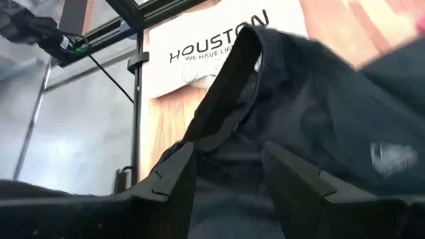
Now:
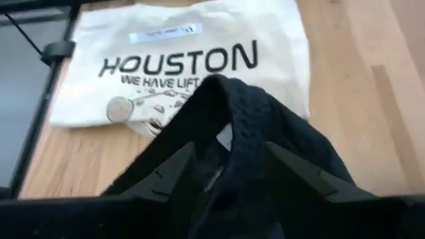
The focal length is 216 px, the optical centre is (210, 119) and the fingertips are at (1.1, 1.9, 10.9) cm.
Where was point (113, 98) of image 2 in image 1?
[183, 71]
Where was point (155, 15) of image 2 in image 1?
[195, 17]
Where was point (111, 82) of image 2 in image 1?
[178, 63]
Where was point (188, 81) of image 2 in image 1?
[227, 49]
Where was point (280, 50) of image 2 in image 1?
[282, 10]
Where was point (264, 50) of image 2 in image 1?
[271, 13]
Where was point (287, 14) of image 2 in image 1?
out of view
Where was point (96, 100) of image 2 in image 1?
[172, 75]
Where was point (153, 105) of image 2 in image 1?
[208, 67]
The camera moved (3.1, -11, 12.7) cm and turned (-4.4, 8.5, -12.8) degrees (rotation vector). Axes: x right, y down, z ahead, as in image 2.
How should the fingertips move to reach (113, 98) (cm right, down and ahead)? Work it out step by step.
Match in image 1: (183, 71)
Lens distortion: small
Corrected for the turn = (183, 71) rotated by (4.4, -8.5, 12.8) degrees = (163, 43)
Disparity in y = 43 − 98 = -55 px
Pixels from centre = 43 − 119 = -76 px
Depth = (focal length × move down − pixels from centre × move ahead) ÷ disparity = (216 × (-11) − (-76) × 12.7) ÷ (-55) = (-2376 − (-965.2)) ÷ (-55) = -1410.8 ÷ (-55) = 25.7 cm
Right of the camera = (x − centre x) × depth ÷ focal length = (113 − 210) × 25.7 ÷ 216 = -11.5 cm
Down from the camera = (y − centre y) × depth ÷ focal length = (98 − 119) × 25.7 ÷ 216 = -2.5 cm
Offset = (right, down, depth) − fingertips = (-11.5, -2.5, 25.7) − (1.1, 1.9, 10.9) = (-12.6, -4.4, 14.8) cm
Is that point where the fingertips would close? no
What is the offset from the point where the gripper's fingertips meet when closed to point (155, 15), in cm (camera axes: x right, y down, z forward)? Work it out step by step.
Match in image 1: (195, 17)
Lens distortion: small
Corrected for the turn = (195, 17) rotated by (4.4, -8.5, 12.8) degrees = (188, -10)
Disparity in x = 188 − 155 = 33 px
Pixels from centre = 188 − 210 = -22 px
Depth = (focal length × move right − pixels from centre × move ahead) ÷ disparity = (216 × 3.1 − (-22) × 12.7) ÷ 33 = (669.6 − (-279.4)) ÷ 33 = 949 ÷ 33 = 28.8 cm
Right of the camera = (x − centre x) × depth ÷ focal length = (155 − 210) × 28.8 ÷ 216 = -7.3 cm
Down from the camera = (y − centre y) × depth ÷ focal length = (15 − 119) × 28.8 ÷ 216 = -13.9 cm
Offset = (right, down, depth) − fingertips = (-7.3, -13.9, 28.8) − (1.1, 1.9, 10.9) = (-8.4, -15.8, 17.9) cm
Is that point where the fingertips would close? no
